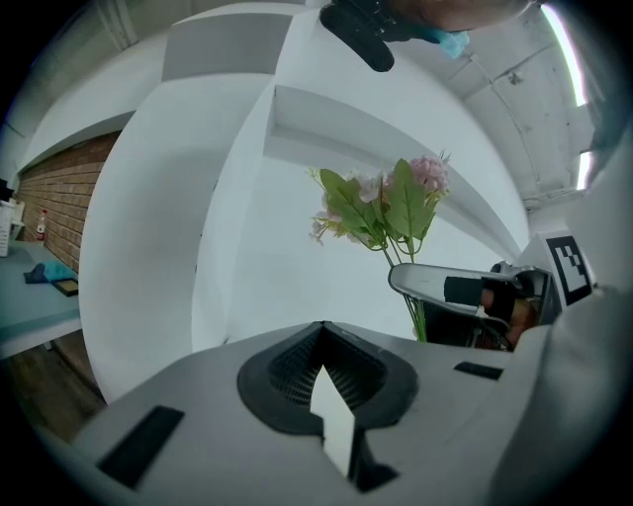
1. How much is the distance from the flowers at (386, 203) to point (251, 324)?
(A) 68.6 cm (B) 43.6 cm (C) 108.0 cm (D) 170.1 cm
B
2. If you measured straight from point (224, 189) to point (341, 388) with a ruler, what would you get?
(A) 33.3 cm (B) 21.2 cm
A
3. In this image, which is closer: the flowers at (386, 203) or point (303, 308)?
(A) point (303, 308) (B) the flowers at (386, 203)
B
4. Compute the depth of point (251, 324) in camera coordinates.
(A) 37.9 cm (B) 74.0 cm
A
5. Which lies at a shorter distance from the camera: point (227, 363) or point (316, 325)?
(A) point (316, 325) (B) point (227, 363)
B
